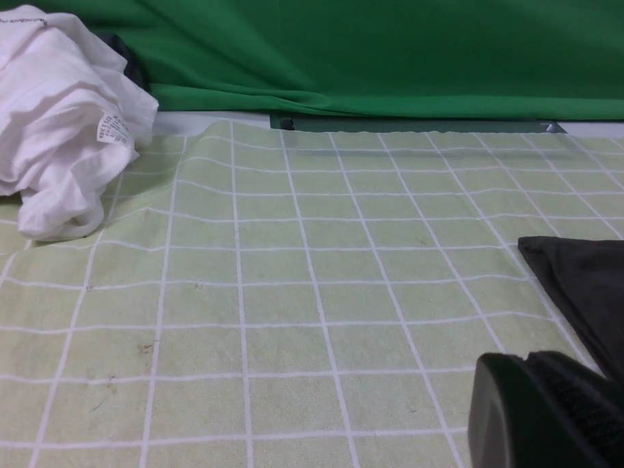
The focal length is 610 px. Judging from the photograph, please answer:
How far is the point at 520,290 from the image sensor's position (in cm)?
40.2

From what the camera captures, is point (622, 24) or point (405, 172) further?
point (622, 24)

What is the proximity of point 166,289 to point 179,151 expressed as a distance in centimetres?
16.3

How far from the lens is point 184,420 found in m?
0.28

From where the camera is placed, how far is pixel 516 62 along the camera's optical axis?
620 mm

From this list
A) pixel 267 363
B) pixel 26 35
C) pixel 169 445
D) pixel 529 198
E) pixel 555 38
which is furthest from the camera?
pixel 555 38

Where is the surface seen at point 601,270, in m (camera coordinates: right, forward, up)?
(0.186, 0.404, -0.024)

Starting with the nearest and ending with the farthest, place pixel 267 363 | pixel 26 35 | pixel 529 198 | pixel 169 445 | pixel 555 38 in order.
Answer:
pixel 169 445, pixel 267 363, pixel 26 35, pixel 529 198, pixel 555 38

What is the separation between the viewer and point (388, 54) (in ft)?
1.91

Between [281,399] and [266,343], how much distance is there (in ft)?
0.14

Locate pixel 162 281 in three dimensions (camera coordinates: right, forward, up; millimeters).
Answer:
(-90, 367, -29)

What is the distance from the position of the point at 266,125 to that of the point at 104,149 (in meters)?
0.23

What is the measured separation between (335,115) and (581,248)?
277 mm

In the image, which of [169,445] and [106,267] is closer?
[169,445]

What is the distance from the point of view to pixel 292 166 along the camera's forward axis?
20.79 inches

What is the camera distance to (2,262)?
0.34 meters

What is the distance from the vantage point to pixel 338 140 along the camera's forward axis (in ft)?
1.90

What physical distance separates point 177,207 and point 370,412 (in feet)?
0.65

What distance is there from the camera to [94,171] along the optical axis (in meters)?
0.37

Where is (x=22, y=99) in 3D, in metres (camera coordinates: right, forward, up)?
(-0.168, 0.353, 0.078)

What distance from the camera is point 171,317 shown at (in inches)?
13.56

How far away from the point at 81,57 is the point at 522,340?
0.32 meters
